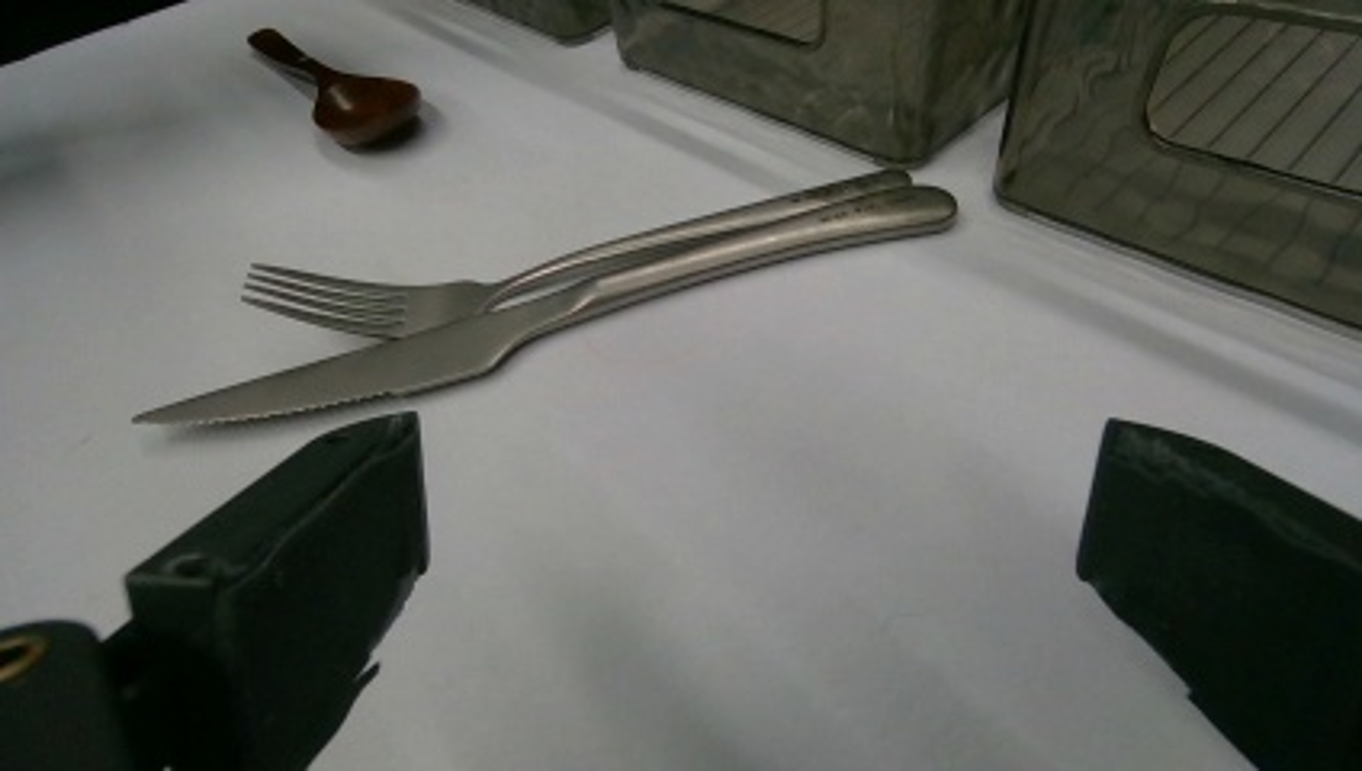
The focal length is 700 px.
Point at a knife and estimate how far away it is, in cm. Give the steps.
Pixel: (457, 351)
Endpoints: (214, 423), (952, 201)
Size in the image = √((952 - 214)² + (423 - 201)²) = 771 px
Physical size ≈ 20.8 cm
Depth = focal length × physical size / size in the image = 700 × 20.8 / 771 = 18.9 cm
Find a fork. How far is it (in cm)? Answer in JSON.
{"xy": [367, 310], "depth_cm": 20.4}
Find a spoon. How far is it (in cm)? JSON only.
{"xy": [367, 104], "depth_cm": 27.2}
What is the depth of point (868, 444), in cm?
15.3
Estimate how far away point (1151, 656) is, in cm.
11.6
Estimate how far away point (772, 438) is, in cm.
15.8
